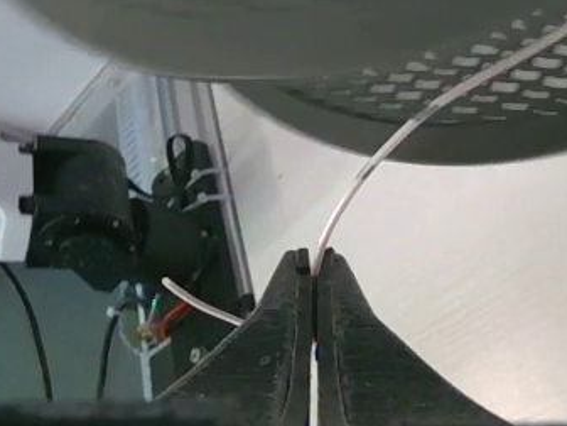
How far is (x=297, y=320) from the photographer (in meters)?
0.10

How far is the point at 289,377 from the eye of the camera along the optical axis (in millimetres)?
85

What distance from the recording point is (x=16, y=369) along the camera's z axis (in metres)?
0.76

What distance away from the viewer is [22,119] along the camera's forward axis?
0.85 metres

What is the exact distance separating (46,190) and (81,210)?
2.5 cm

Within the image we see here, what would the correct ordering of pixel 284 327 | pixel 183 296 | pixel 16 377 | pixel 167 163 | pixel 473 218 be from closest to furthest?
pixel 284 327 < pixel 473 218 < pixel 183 296 < pixel 167 163 < pixel 16 377

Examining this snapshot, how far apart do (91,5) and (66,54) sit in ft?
2.37

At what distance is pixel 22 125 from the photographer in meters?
0.86

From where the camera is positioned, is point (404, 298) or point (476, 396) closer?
point (476, 396)

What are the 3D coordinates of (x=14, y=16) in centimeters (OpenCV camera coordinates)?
(-27.0, -19.8, 73.8)

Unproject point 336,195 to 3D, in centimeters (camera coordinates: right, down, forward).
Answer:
(3.6, -1.2, 48.9)

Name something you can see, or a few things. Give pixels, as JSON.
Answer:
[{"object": "cable", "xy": [395, 142]}]

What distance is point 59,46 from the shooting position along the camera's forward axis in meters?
0.78

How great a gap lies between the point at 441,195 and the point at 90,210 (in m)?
0.22

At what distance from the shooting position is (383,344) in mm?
96

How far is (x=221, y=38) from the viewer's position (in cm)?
9.9

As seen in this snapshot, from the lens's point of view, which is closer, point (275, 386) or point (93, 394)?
point (275, 386)
